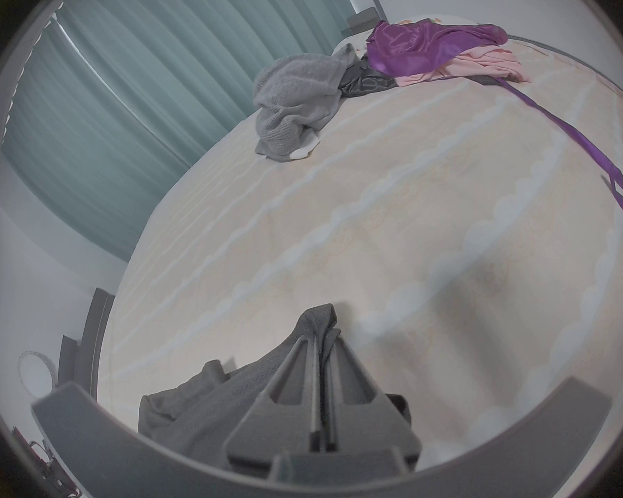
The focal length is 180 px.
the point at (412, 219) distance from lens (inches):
4.2
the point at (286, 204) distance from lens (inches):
7.1
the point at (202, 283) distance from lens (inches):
7.5
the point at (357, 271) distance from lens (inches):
4.3
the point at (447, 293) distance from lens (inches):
3.0
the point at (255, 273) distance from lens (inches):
6.0
